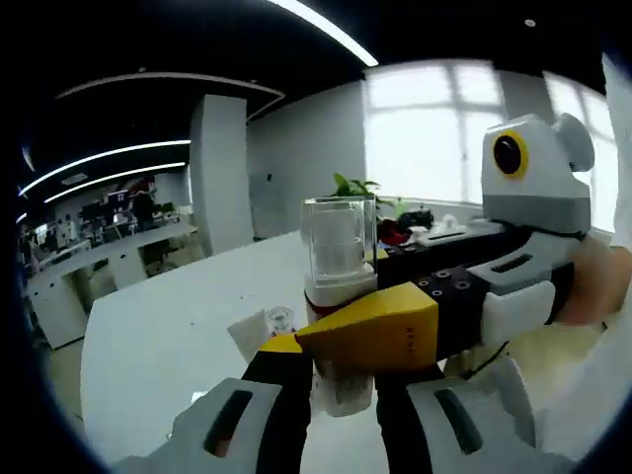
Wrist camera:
**Question:** Please determine how far apart the green plant located at (357, 188) and the spot at pixel (233, 196) are.
(1) 7.3 ft
(2) 10.2 ft
(3) 14.4 ft
(4) 5.1 ft
**Answer:** (1) 7.3 ft

**Question:** Looking at this photo, what's the depth of the green plant located at (357, 188)?
(1) 3.5 ft
(2) 2.5 ft
**Answer:** (1) 3.5 ft

**Question:** Give me the range from the camera to the spot at pixel (257, 199).
(1) 11.3 ft
(2) 77.1 ft
(3) 40.7 ft
(4) 21.5 ft
**Answer:** (1) 11.3 ft

**Question:** Distance of the white tube located at (338, 286) relative to the spot at pixel (181, 359)?
(1) 14.9 ft
(2) 3.5 ft
(3) 7.2 ft
(4) 1.7 ft
**Answer:** (4) 1.7 ft

